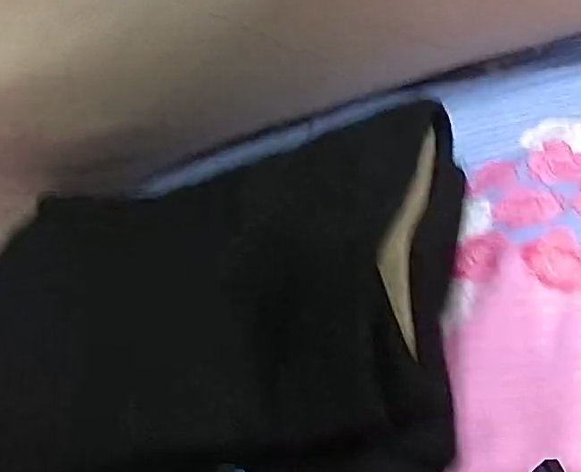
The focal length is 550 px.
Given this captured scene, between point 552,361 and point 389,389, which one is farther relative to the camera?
point 552,361

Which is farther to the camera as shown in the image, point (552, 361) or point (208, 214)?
point (208, 214)

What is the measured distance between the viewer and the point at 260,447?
0.147m

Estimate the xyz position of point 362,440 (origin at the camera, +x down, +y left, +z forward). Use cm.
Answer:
(5.4, -1.8, 13.9)

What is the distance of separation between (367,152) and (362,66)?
0.460ft

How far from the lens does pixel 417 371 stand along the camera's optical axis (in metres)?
0.141

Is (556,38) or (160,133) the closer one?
(556,38)

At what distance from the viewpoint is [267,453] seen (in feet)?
0.482

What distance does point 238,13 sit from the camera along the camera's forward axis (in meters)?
0.286

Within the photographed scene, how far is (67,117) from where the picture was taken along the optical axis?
0.353 m

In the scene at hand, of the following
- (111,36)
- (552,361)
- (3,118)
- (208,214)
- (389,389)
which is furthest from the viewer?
(3,118)

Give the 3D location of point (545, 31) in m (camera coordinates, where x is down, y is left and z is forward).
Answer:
(-0.133, -0.149, 0.298)

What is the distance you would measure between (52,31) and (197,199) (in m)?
0.156

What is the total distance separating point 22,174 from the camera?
16.06 inches

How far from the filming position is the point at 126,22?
28.9 centimetres

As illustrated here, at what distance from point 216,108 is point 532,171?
0.199 meters

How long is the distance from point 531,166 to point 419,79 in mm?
124

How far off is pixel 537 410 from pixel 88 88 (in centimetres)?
31.3

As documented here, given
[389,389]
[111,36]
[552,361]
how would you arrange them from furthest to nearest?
[111,36] > [552,361] > [389,389]

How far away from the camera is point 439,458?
0.468 feet

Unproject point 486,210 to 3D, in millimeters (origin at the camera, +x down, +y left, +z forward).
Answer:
(-14, -90, 246)

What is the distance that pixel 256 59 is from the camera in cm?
31.7

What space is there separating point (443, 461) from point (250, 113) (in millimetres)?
274
